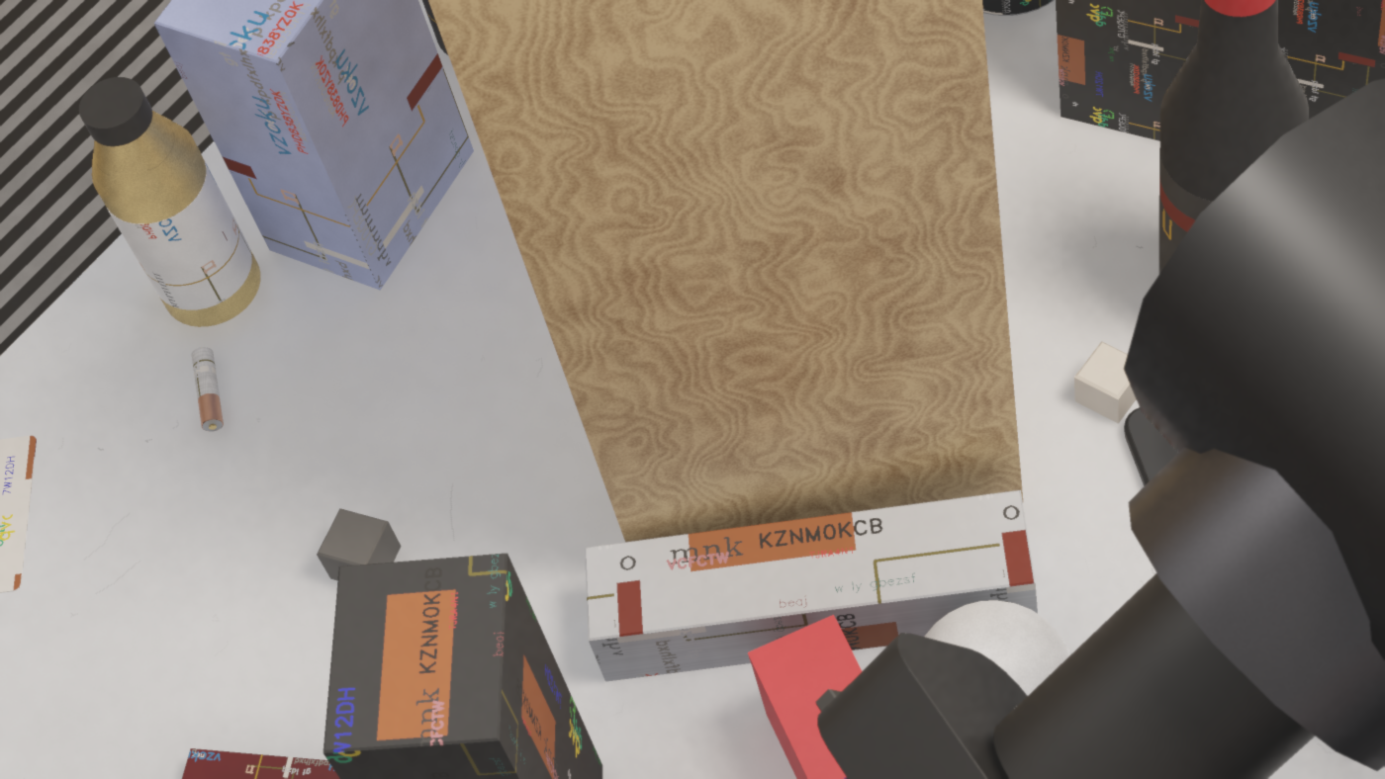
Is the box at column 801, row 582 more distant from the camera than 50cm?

Yes

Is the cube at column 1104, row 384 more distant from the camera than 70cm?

Yes

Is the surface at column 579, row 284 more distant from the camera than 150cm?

No

